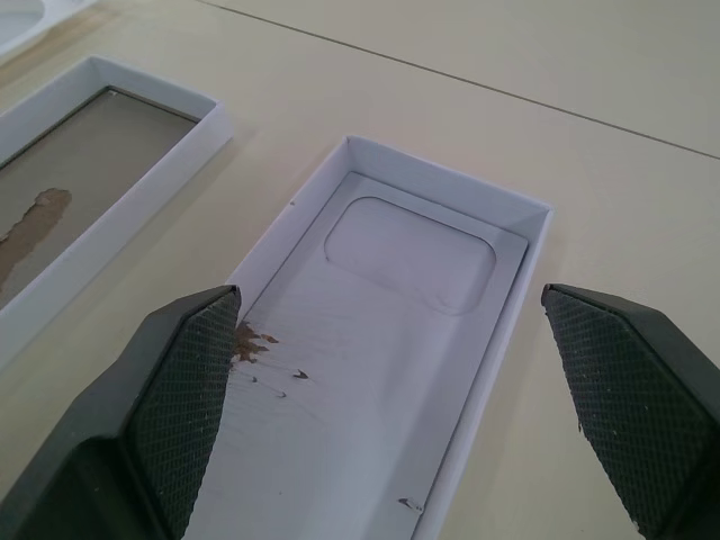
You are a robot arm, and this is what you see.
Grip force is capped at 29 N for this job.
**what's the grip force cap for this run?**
The grip force cap is 29 N.

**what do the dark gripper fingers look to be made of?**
They look like black plastic or rubber with a textured inner face.

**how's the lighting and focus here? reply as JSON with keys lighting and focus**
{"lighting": "soft and fairly dim", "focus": "mostly sharp"}

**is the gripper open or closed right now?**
The gripper is open, with a wide gap between its fingers.

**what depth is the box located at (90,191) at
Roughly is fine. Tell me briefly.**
It's 223 millimetres away.

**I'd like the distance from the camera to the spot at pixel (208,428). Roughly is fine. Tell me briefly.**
Looks like 78 millimetres.

